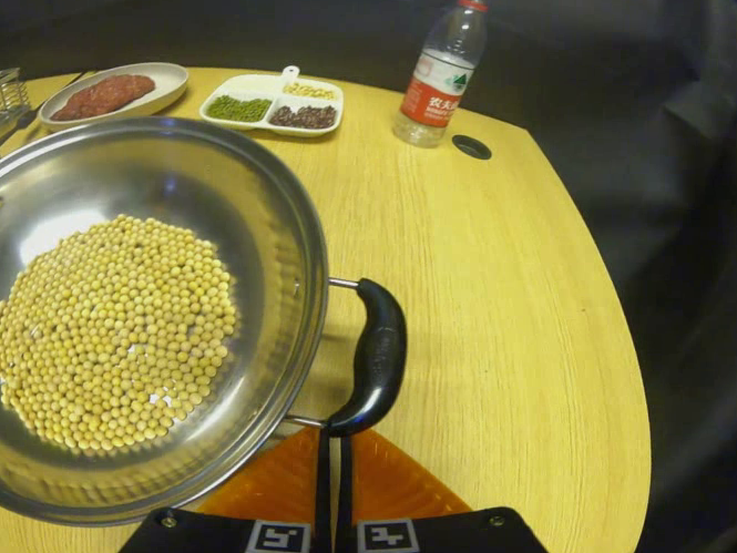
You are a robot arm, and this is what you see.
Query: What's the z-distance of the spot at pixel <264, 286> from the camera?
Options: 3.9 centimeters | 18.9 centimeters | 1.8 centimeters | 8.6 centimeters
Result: 18.9 centimeters
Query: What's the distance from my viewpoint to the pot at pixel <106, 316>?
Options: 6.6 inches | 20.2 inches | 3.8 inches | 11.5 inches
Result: 6.6 inches
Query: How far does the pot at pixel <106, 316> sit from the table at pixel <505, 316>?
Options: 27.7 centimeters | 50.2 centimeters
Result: 27.7 centimeters
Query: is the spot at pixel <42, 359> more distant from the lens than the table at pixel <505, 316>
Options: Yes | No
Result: No
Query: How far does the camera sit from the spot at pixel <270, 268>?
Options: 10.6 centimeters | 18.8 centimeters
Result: 18.8 centimeters
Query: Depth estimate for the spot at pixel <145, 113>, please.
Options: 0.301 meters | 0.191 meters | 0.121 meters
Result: 0.301 meters
